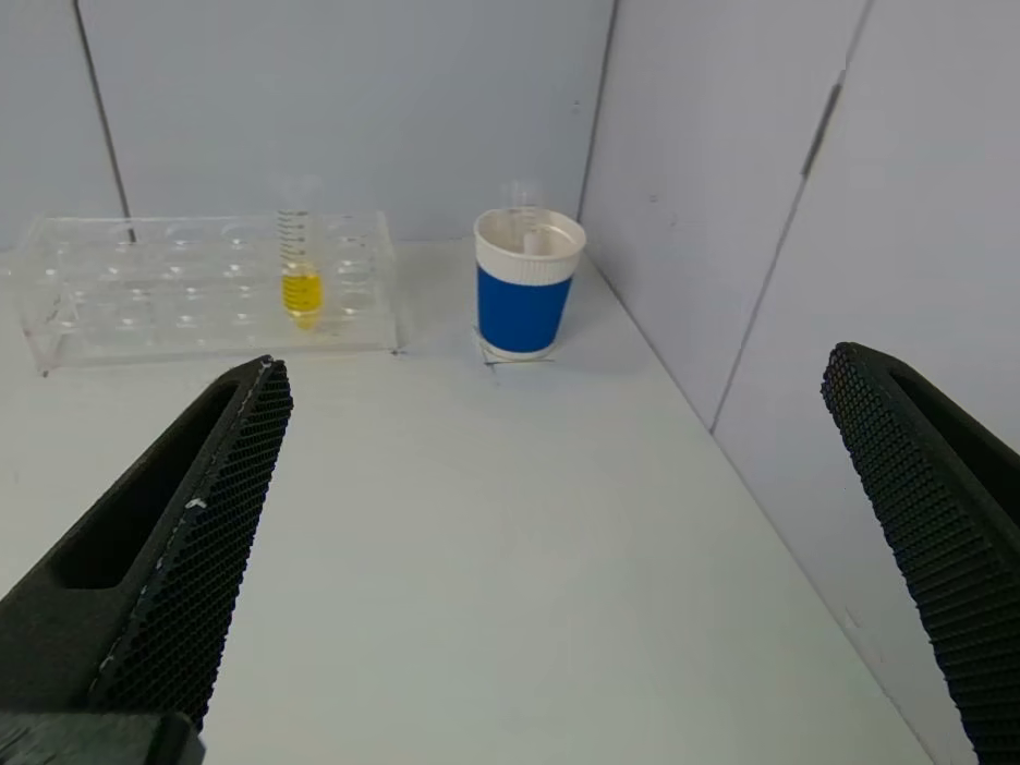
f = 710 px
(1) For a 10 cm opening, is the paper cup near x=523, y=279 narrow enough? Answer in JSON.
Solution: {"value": true}
